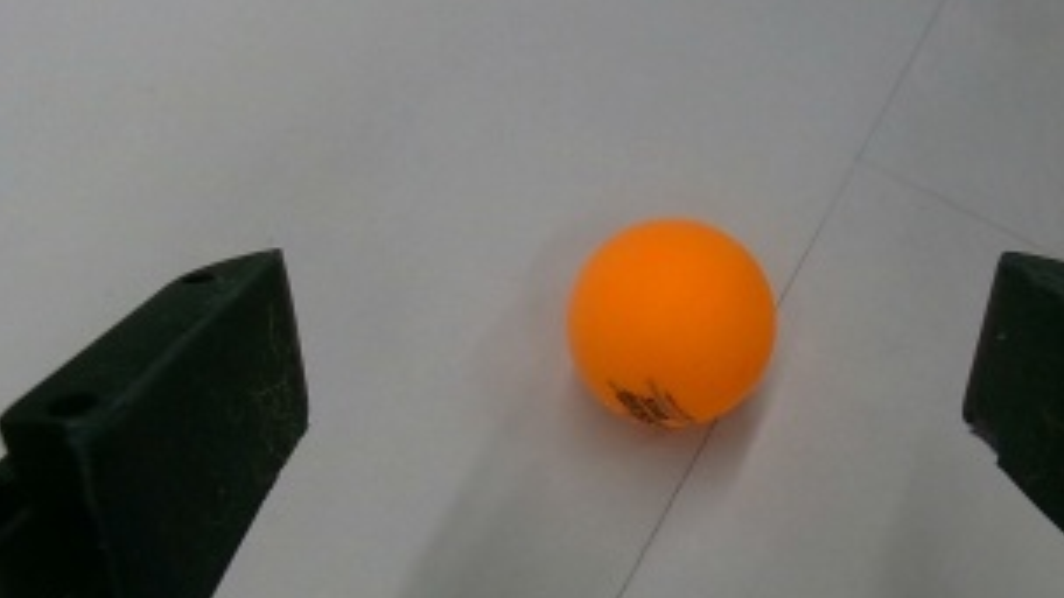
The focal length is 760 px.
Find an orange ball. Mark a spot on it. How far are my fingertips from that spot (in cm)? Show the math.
Where the fingertips would meet: pixel (621, 320), depth ≈ 10.8 cm
Orange ball: pixel (673, 319), depth ≈ 13.1 cm
Forward = object depth - fingertip depth = 13.1 - 10.8 = 2.3 cm
Right of the fingertips ≈ 1.0 cm
Down from the fingertips ≈ -0.1 cm
Total distance = √(forward² + right² + down²) = √(2.3² + 1.0² + (-0.1)²) = 2.5 cm
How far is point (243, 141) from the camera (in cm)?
18.6
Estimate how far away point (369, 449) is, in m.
0.155
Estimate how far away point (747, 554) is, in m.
0.151
